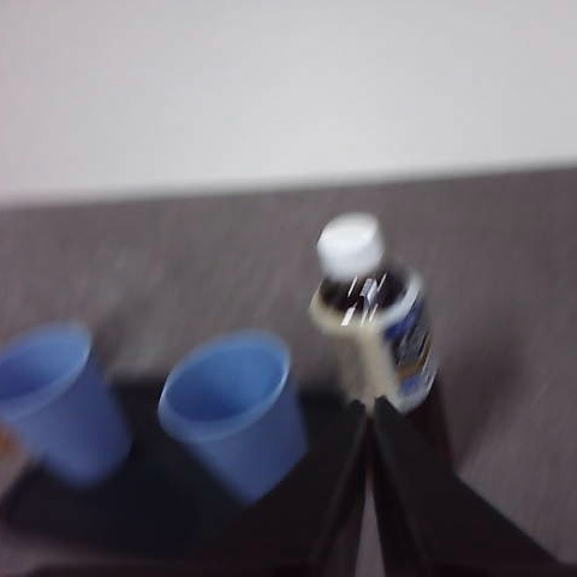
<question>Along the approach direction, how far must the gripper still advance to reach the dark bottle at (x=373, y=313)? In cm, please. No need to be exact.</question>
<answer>14 cm</answer>
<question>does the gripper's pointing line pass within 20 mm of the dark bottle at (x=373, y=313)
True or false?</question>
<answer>false</answer>
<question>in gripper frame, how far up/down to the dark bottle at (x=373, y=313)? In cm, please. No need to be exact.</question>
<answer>down 4 cm</answer>
